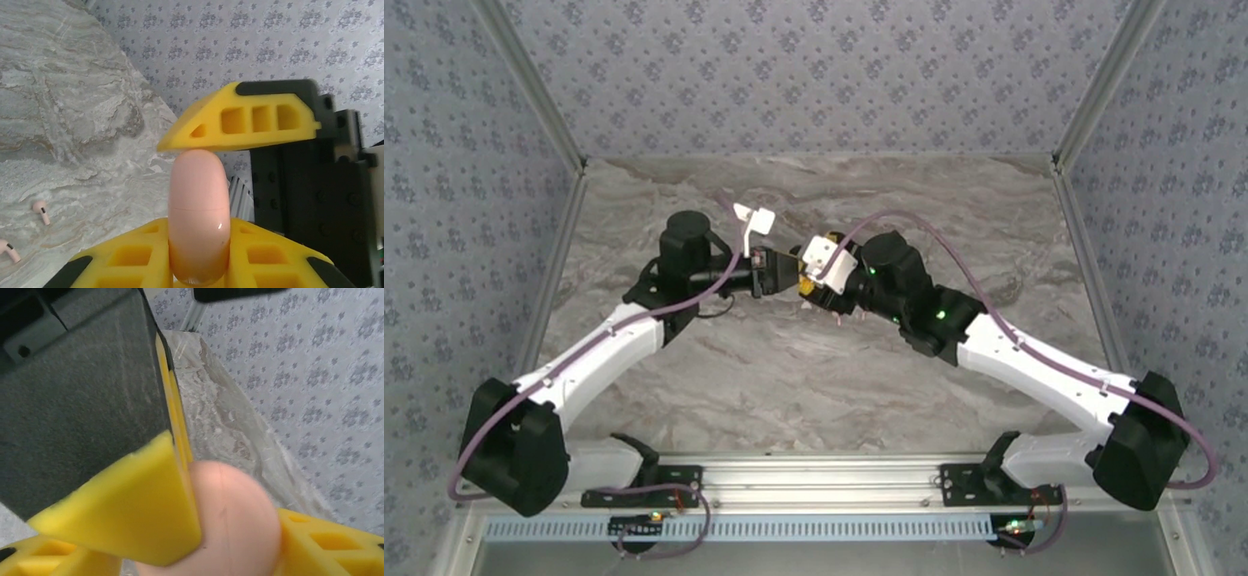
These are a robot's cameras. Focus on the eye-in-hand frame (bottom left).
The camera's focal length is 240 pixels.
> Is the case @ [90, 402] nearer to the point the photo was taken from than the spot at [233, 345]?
Yep.
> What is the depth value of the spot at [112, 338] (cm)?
~5.0 cm.
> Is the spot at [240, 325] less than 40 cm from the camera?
Nope.
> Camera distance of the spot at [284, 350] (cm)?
~57.2 cm.
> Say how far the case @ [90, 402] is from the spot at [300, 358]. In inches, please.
~23.2 in.
